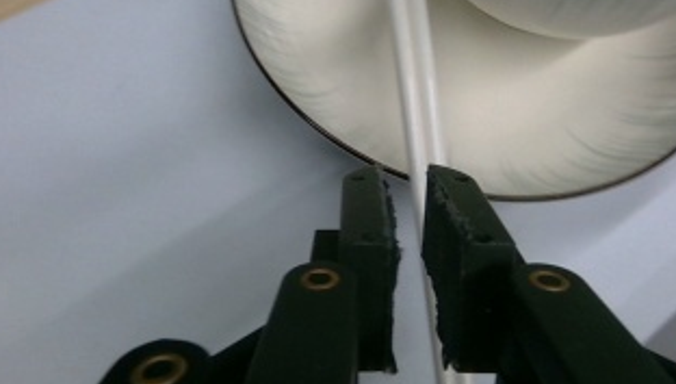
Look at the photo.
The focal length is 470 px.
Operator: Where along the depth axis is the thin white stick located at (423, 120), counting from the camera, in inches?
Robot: 7 inches
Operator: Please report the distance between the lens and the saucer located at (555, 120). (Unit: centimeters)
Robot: 17 centimeters
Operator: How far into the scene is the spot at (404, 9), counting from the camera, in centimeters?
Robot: 18 centimeters
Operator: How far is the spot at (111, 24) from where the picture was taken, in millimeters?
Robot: 191 millimeters
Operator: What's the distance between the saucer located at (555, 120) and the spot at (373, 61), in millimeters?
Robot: 71 millimeters
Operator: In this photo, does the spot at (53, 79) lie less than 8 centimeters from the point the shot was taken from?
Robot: No
